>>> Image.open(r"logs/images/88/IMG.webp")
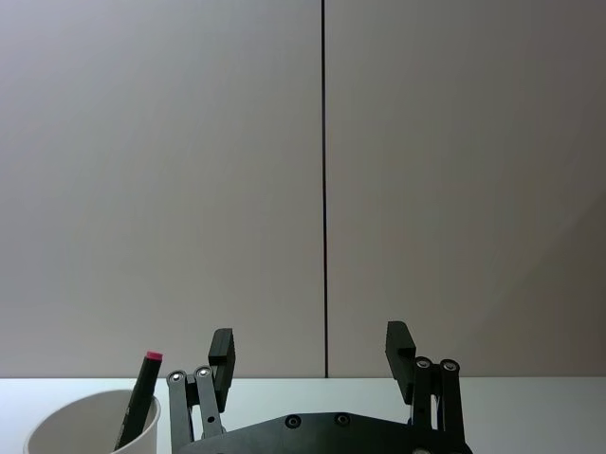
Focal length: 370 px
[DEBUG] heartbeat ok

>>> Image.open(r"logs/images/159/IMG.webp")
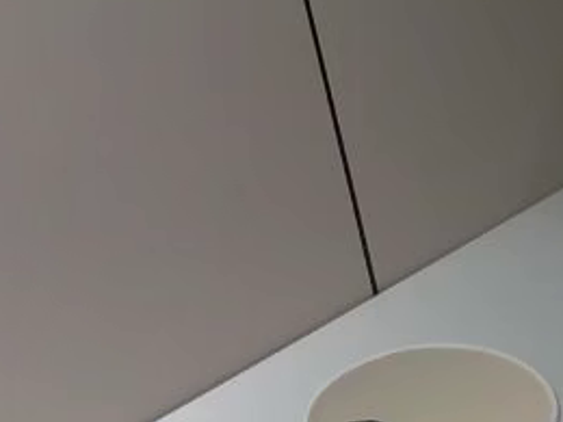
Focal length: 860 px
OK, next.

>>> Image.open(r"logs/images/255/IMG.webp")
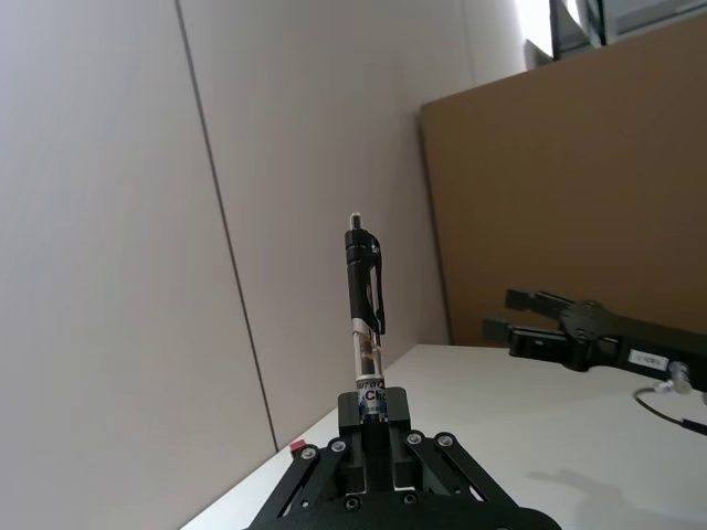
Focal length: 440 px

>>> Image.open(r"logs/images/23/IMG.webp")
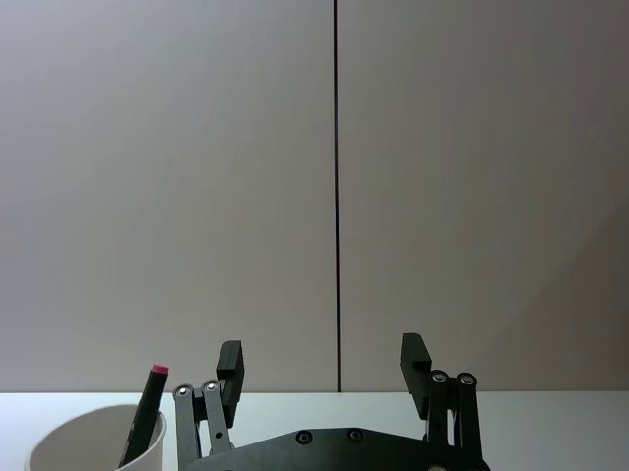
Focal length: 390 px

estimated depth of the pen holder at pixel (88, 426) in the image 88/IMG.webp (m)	0.304
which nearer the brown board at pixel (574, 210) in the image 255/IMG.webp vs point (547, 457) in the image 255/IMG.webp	point (547, 457) in the image 255/IMG.webp
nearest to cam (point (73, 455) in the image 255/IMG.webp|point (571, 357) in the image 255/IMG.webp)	point (571, 357) in the image 255/IMG.webp
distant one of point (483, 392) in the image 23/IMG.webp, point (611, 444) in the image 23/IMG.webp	point (483, 392) in the image 23/IMG.webp
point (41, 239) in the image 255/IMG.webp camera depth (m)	0.388
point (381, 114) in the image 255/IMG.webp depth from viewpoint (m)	0.869
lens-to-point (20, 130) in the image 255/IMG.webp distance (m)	0.380
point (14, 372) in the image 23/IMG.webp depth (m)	0.541
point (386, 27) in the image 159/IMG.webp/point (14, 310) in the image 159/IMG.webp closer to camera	point (14, 310) in the image 159/IMG.webp
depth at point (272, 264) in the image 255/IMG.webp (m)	0.614
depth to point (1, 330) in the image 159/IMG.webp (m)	0.470
